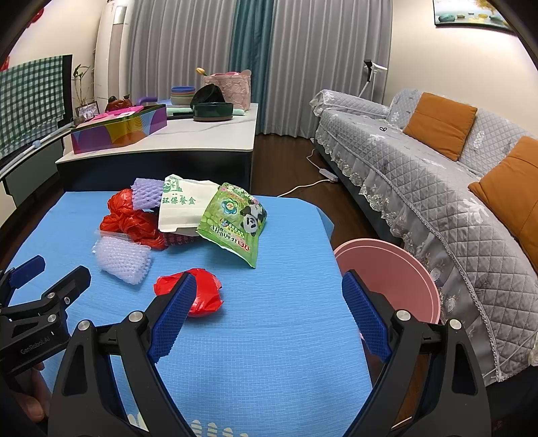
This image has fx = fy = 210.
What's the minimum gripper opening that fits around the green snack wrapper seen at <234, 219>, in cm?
9.5 cm
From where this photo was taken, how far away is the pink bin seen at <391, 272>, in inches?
15.8 in
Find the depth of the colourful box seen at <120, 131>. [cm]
35.6 cm
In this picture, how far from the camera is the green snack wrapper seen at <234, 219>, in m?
0.307 m
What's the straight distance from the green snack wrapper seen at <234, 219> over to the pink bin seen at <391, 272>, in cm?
36.4 cm
